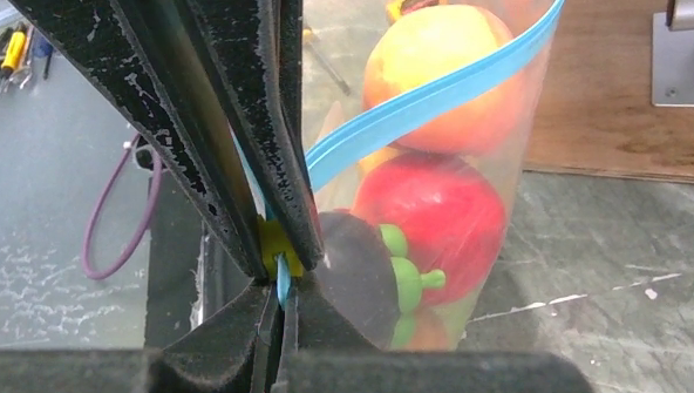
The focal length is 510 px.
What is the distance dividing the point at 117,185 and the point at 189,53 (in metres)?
0.50

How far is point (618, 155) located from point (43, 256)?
539 millimetres

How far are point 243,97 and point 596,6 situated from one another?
1.570 feet

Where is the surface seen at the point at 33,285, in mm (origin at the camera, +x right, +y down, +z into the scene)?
(-319, 90, 490)

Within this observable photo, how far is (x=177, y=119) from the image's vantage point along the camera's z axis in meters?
0.09

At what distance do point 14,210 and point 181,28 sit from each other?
596 mm

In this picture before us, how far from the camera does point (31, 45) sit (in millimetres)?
739

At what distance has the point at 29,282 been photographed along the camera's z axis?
0.49 metres

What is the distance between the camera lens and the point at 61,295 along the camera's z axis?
47.3cm

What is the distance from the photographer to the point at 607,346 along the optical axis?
1.094 ft

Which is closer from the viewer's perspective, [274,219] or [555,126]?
[274,219]

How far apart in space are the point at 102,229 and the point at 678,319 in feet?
1.61

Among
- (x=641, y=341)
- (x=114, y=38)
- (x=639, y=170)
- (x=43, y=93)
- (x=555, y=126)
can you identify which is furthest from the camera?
(x=43, y=93)

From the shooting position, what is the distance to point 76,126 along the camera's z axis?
2.006 ft

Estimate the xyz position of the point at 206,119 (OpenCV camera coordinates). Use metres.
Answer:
(-0.026, -0.014, 0.092)

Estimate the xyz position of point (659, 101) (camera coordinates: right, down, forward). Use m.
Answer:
(0.235, -0.072, 0.401)

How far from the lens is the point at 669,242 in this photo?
35.8 cm

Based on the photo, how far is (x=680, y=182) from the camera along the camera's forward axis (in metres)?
0.38

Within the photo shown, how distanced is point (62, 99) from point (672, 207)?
2.245 feet

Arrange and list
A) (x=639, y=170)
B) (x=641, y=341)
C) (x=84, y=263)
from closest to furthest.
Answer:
(x=641, y=341), (x=639, y=170), (x=84, y=263)

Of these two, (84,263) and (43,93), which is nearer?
(84,263)

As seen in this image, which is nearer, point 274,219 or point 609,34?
point 274,219

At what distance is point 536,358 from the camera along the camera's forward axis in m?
0.03
